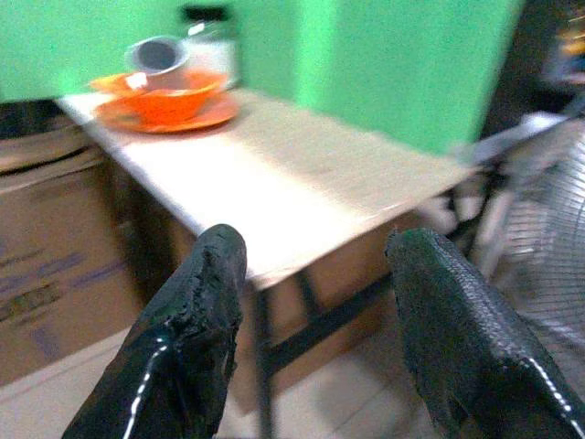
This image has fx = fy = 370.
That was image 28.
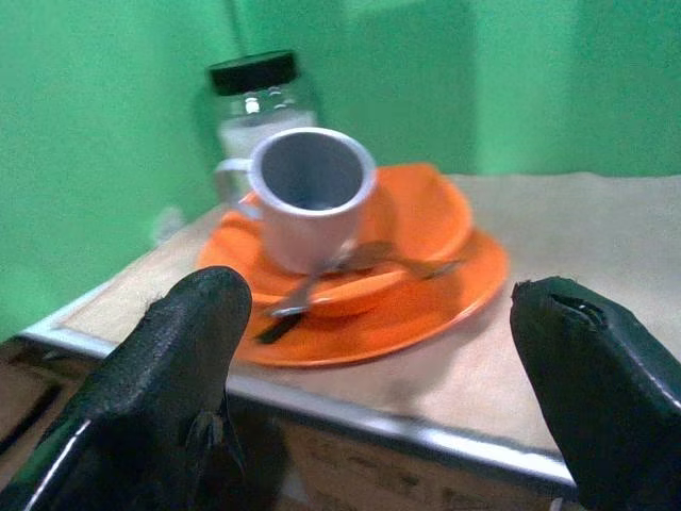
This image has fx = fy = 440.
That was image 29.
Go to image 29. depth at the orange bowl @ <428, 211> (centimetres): 31.9
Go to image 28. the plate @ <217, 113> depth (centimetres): 54.4
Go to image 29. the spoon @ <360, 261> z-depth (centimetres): 30.3
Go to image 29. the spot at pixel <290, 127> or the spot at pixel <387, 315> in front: spot at pixel <387, 315>
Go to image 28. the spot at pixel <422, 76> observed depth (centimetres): 45.7
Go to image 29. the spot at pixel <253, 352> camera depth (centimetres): 28.2
